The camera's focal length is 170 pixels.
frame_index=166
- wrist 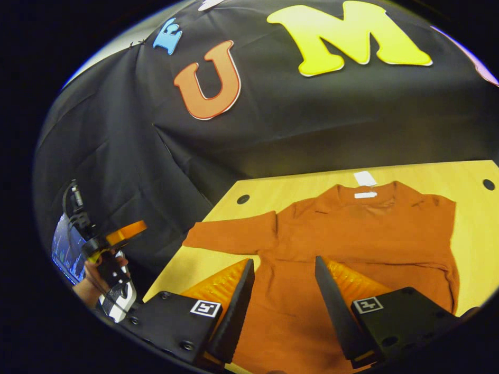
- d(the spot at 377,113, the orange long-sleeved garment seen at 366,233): 34.0 cm
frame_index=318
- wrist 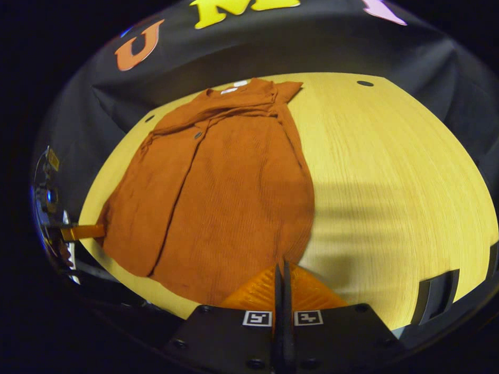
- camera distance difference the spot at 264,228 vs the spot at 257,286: 8.3 cm
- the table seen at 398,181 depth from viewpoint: 15.9 cm
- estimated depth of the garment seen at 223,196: 22.7 cm
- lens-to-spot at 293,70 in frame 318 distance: 47.4 cm
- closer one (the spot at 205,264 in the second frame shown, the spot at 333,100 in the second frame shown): the spot at 205,264 in the second frame shown
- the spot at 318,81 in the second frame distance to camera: 39.2 cm
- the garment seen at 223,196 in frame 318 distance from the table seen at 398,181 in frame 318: 23.7 cm
